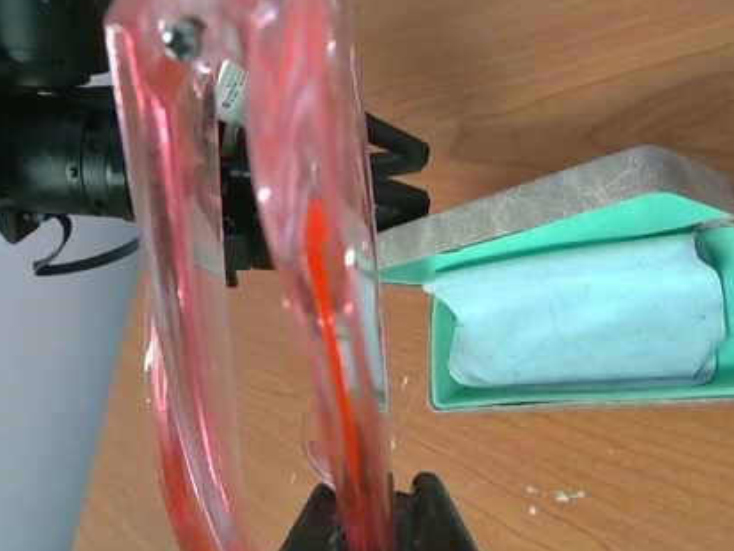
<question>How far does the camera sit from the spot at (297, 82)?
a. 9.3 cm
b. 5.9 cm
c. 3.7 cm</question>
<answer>a</answer>
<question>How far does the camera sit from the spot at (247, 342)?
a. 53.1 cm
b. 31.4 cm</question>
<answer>a</answer>
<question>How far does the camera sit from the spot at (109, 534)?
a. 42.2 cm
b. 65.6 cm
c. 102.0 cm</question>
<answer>b</answer>
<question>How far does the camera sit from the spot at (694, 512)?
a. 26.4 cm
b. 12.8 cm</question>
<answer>a</answer>
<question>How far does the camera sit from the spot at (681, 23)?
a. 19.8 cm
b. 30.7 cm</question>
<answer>b</answer>
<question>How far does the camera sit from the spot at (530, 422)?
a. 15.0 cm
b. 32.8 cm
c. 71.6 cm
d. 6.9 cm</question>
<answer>b</answer>
